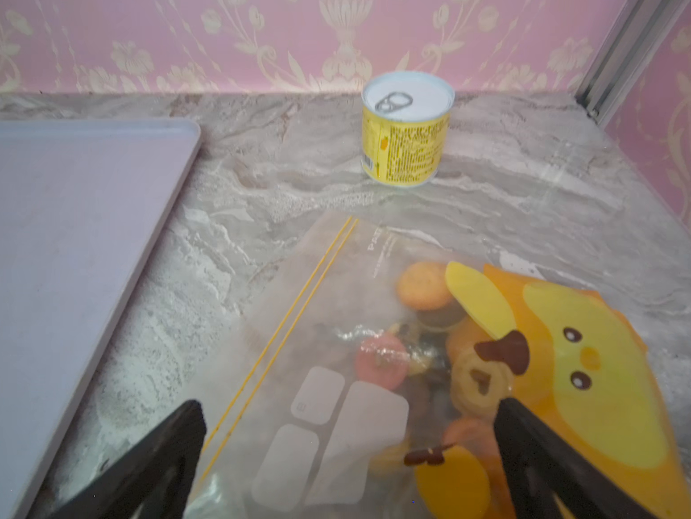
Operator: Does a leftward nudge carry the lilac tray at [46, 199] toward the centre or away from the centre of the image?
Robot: away from the centre
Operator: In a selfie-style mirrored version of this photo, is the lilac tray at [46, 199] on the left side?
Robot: no
